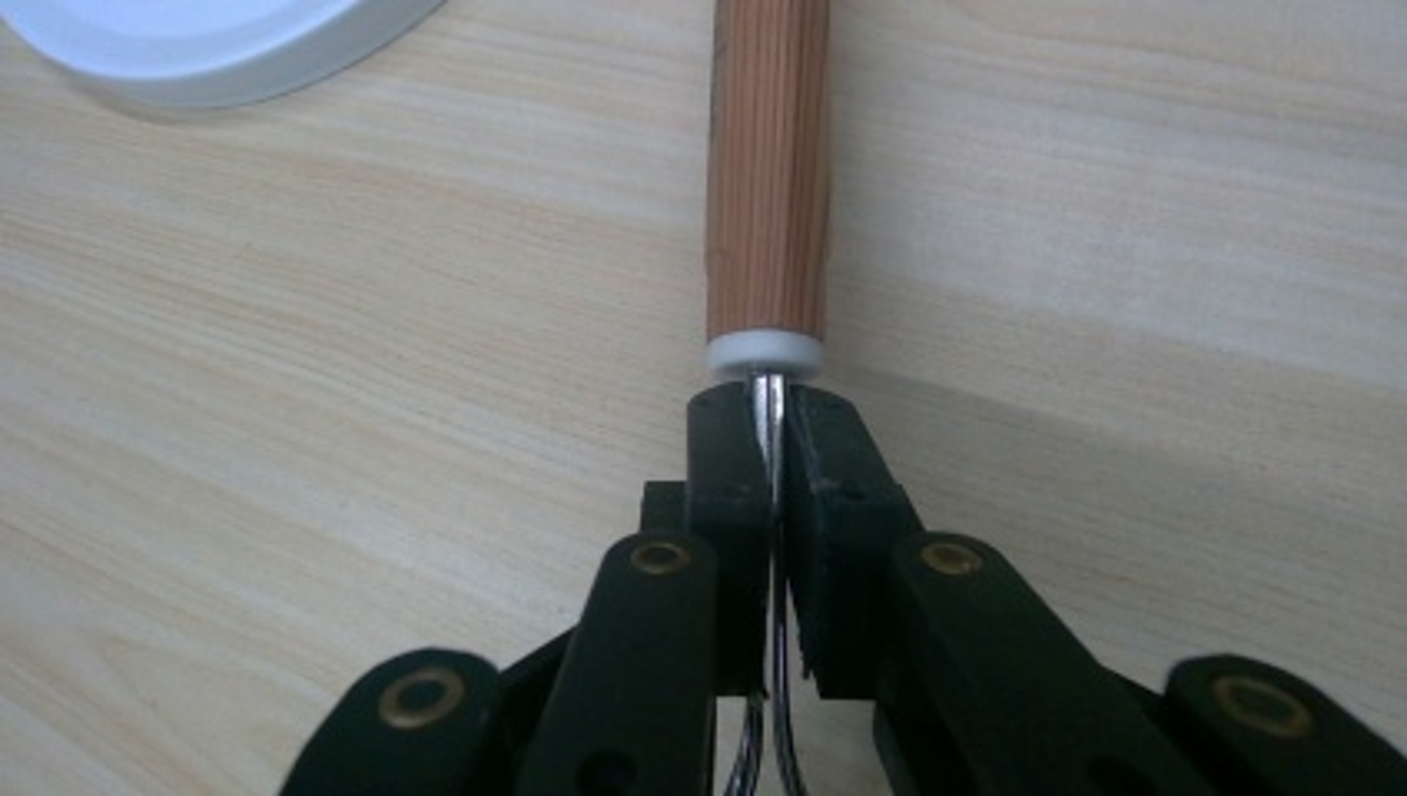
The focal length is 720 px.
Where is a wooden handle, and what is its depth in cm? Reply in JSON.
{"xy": [768, 157], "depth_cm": 9.3}
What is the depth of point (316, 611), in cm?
15.1
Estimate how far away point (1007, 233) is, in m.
0.12
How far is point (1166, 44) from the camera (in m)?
0.12
